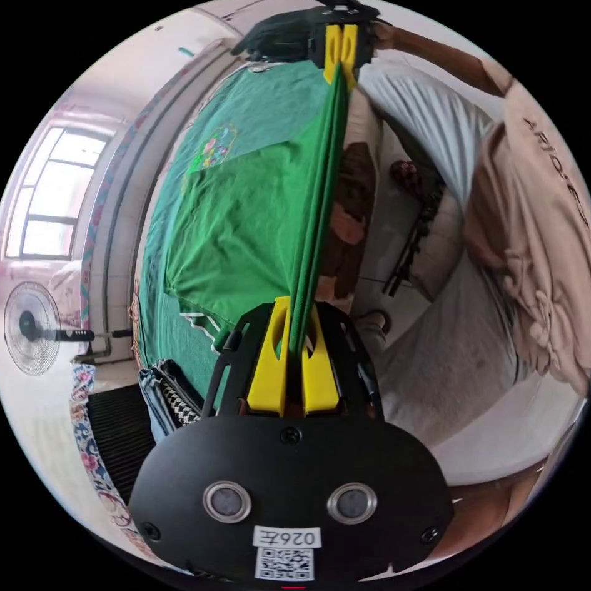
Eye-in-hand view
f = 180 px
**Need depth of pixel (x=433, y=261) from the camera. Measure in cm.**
~29.1cm

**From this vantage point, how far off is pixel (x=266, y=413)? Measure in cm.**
~5.9cm

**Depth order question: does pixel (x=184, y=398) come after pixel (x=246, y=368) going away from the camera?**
Yes

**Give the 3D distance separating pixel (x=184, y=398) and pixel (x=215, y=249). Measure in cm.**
~40.2cm

